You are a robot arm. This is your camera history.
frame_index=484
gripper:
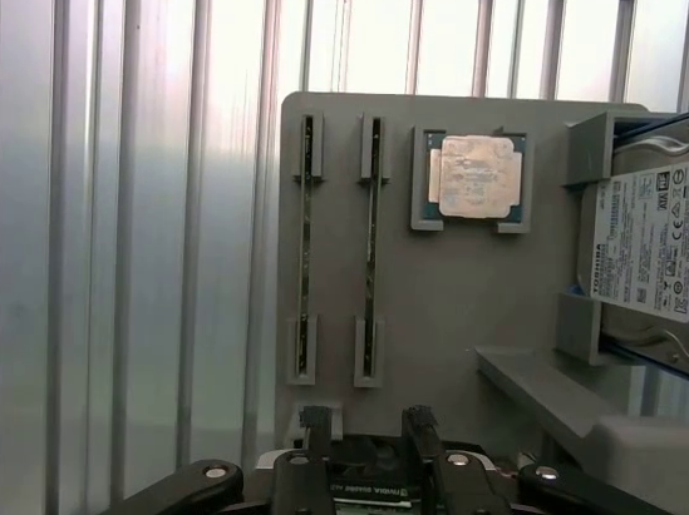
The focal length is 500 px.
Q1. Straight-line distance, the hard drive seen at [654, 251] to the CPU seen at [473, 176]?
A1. Roughly 9.3 cm.

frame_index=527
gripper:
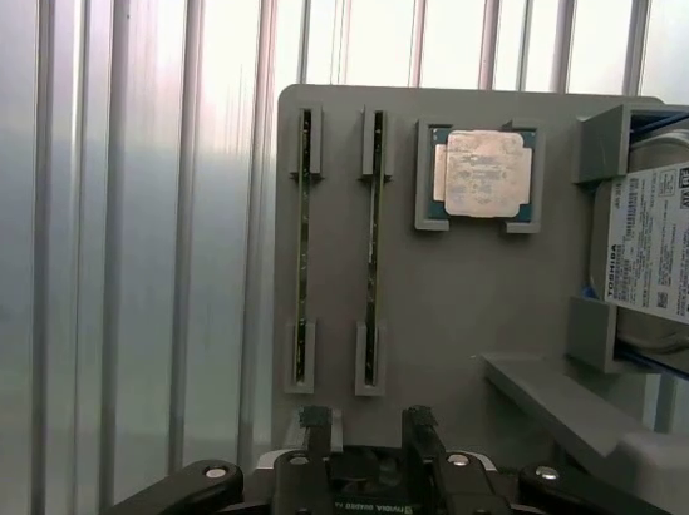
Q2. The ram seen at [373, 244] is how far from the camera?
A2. Roughly 25.4 cm.

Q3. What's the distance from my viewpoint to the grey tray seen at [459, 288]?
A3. Roughly 26.7 cm.

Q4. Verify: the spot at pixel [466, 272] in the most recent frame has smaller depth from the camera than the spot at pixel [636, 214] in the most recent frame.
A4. Nope.

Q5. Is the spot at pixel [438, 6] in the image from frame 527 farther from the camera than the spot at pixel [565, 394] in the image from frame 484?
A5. Yep.

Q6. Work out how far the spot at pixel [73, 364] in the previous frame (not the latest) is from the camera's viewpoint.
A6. Roughly 28.7 cm.

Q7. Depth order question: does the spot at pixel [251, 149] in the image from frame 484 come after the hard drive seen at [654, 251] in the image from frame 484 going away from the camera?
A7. Yep.

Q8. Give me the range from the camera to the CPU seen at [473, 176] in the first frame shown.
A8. Roughly 26.6 cm.

